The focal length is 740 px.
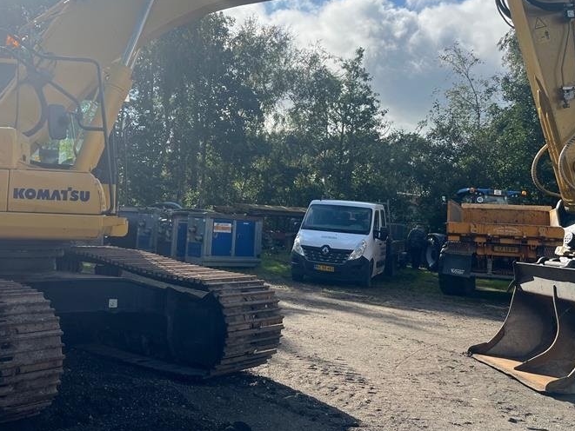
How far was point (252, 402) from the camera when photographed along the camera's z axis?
648 centimetres

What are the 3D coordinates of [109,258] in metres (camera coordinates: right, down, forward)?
(-1.83, 0.44, 7.55)

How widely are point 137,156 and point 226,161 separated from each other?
4.30m

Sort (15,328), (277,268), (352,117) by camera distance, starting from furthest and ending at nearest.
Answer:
(352,117)
(277,268)
(15,328)

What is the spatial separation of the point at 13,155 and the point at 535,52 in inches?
236

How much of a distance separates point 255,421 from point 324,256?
1189 cm

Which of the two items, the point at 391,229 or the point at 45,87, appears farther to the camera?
the point at 391,229

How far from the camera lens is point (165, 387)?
6453mm

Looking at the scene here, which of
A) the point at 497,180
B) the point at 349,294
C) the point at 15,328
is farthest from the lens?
the point at 497,180

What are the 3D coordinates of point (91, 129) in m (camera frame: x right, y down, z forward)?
(-1.67, -0.74, 6.19)

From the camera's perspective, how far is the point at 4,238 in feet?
19.5

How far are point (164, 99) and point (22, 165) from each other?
30.1 meters

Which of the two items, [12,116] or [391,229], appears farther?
[391,229]

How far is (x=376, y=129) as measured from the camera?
113ft

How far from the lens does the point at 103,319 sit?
24.5 feet

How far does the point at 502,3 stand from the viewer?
887 cm

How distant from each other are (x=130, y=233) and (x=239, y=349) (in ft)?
46.9

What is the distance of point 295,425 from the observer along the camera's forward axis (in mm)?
5955

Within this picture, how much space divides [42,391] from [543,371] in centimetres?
554

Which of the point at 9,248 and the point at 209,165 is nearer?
the point at 9,248

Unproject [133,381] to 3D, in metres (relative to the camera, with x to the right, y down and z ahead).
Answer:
(-1.35, 1.46, 6.50)

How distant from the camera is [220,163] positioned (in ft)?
119

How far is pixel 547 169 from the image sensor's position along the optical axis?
2724 cm
